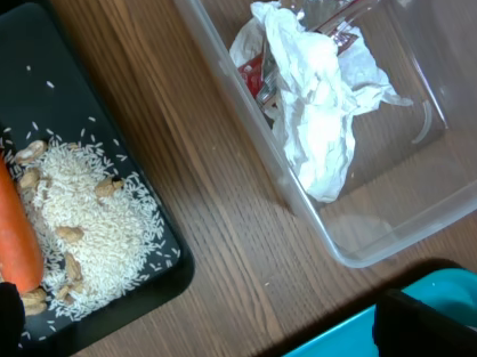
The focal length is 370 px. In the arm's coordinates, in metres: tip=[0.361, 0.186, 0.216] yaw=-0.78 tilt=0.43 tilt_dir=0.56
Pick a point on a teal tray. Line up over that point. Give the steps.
Teal tray: at (339, 354)
Spot straight below the gripper: (173, 202)
Offset right in the picture: about 0.149 m
Offset up in the picture: about -0.138 m
Picture right, in the arm's axes = (cos(yaw), sin(yaw)) = (cos(-0.78), sin(-0.78)) = (0.711, -0.703)
Picture up, in the arm's axes = (-sin(yaw), cos(yaw)) = (0.703, 0.711)
Move = offset right * picture right + offset up * picture up = 0.149 * (0.711, -0.703) + (-0.138) * (0.703, 0.711) = (0.009, -0.203) m
Target = tip + move = (0.361, 0.186) + (0.009, -0.203) = (0.370, -0.017) m
Distance to move = sqrt(0.009^2 + (-0.203)^2) = 0.203 m
Lined up already (within 0.02 m)? 0.203 >= 0.02, so no
